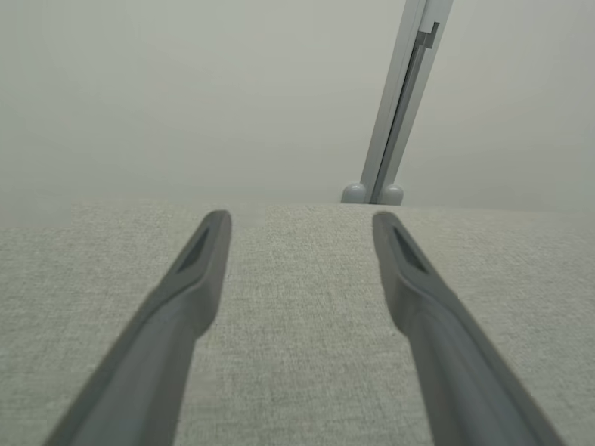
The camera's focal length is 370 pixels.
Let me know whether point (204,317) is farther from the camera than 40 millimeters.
Yep.
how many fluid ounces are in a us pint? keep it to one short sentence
there are 16 us fluid ounces in a us pint.
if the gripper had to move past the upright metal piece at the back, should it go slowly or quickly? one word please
slowly
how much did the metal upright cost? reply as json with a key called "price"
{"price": "can't tell from the photo"}
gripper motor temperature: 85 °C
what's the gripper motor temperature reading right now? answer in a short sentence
the gripper motor is reading 85 °c.
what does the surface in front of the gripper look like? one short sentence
it's a flat, greyish surface with a fine, fabric-like texture.
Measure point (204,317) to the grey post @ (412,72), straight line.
553 millimeters.
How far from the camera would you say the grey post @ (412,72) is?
538 millimeters.
